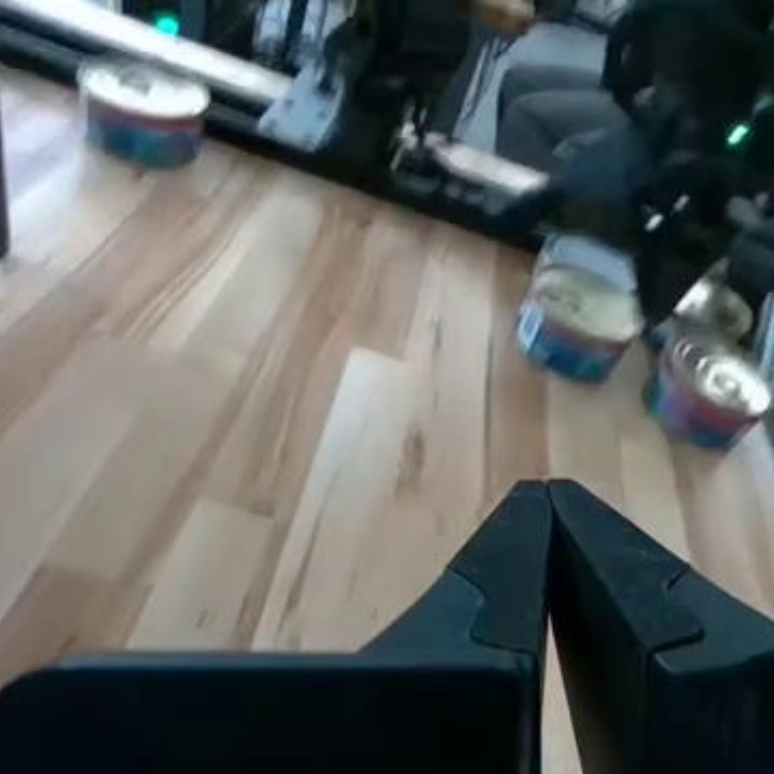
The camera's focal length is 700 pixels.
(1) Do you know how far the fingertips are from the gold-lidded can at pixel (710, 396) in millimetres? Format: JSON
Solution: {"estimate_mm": 382}
